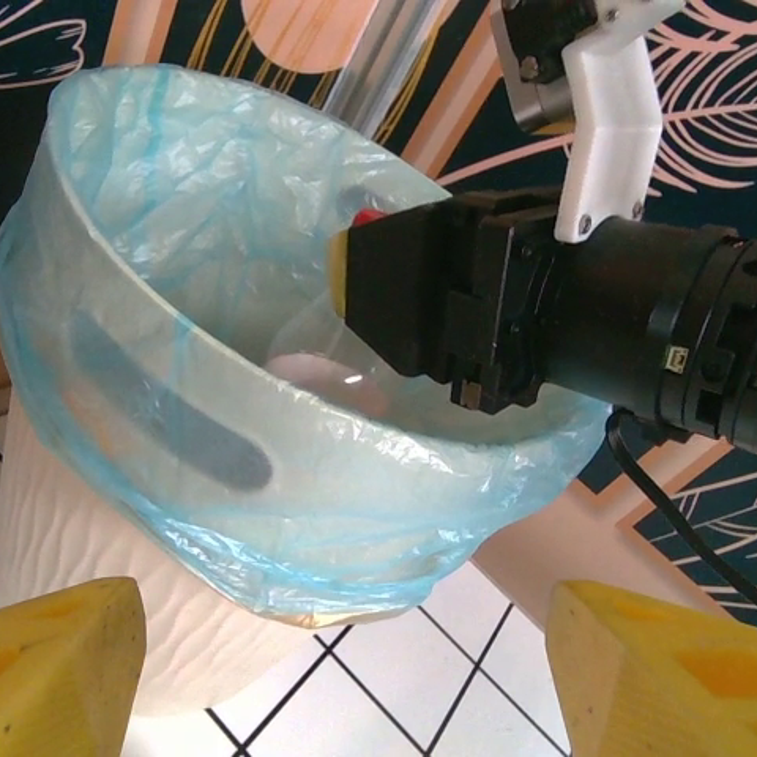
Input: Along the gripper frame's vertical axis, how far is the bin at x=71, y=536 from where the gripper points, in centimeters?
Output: You'd move 10.3 centimeters down.
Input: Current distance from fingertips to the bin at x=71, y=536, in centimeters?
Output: My estimate: 20.6 centimeters.
